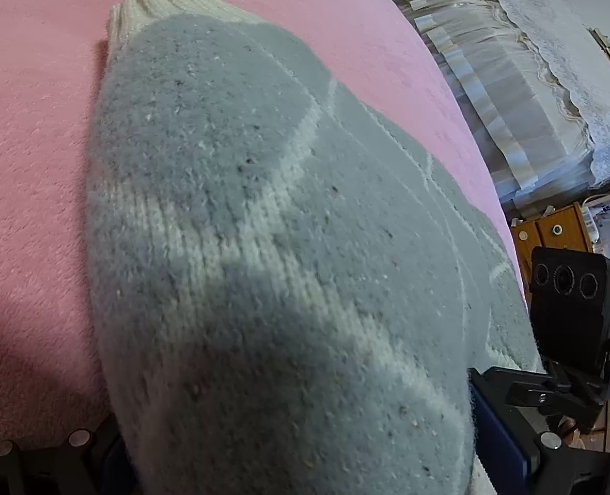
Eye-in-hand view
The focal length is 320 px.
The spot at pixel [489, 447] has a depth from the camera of 2.8 in.
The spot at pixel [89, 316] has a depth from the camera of 3.4 in.
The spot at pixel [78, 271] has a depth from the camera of 3.4 in.
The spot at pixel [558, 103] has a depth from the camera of 27.1 in.
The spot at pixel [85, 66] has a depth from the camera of 4.3 in.
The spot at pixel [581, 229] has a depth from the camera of 29.4 in.
